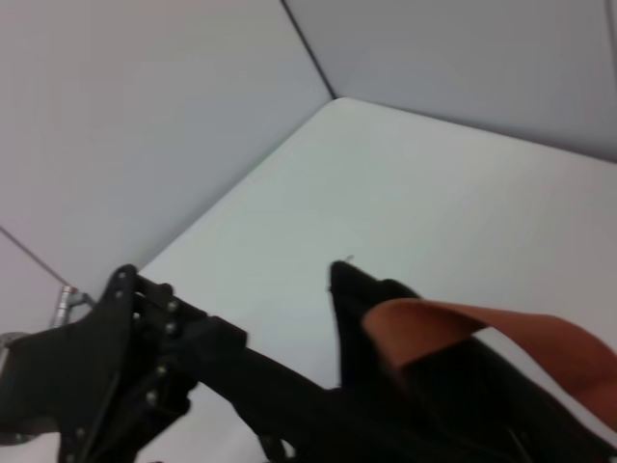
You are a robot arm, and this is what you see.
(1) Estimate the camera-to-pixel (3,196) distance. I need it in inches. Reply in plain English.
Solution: Maybe 25.0 inches.
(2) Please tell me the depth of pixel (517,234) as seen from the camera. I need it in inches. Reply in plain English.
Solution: Roughly 19.6 inches.
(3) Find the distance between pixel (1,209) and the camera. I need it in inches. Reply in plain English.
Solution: It's about 25.1 inches away.
